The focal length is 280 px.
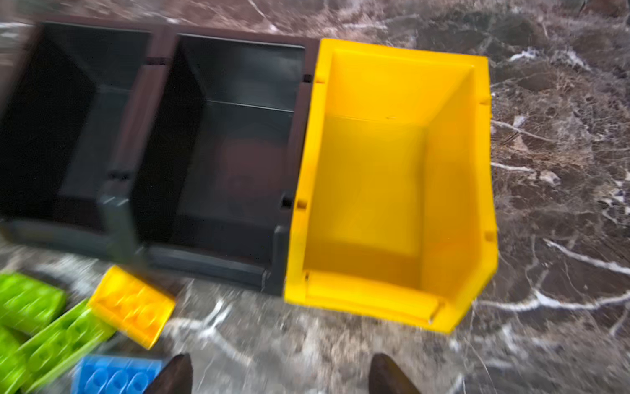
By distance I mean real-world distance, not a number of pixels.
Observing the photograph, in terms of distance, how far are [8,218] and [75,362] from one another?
0.404 ft

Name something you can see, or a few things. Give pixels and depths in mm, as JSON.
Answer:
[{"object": "orange-yellow brick", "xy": [133, 304], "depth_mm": 209}, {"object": "green brick", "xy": [65, 340], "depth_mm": 201}, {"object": "yellow bin", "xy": [462, 165], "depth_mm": 212}]

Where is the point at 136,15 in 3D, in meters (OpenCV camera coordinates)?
(-0.213, -0.202, 0.316)

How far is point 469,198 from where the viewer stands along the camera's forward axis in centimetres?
19.8

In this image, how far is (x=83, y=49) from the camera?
0.23m

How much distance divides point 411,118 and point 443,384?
0.21 metres

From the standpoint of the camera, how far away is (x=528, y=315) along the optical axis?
0.25 meters

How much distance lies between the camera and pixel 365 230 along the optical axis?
253mm

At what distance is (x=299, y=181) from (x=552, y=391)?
0.24 metres

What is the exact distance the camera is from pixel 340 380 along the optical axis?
22.2 cm

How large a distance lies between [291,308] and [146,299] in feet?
0.39

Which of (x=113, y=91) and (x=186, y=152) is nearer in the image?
(x=186, y=152)

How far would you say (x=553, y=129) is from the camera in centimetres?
30.1

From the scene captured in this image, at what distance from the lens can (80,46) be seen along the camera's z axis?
0.756ft

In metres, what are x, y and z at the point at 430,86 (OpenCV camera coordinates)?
(0.088, -0.080, 0.236)

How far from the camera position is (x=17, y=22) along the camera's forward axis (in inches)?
11.94

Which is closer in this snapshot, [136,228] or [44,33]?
[136,228]

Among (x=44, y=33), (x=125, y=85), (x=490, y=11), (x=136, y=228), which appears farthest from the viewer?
(x=490, y=11)
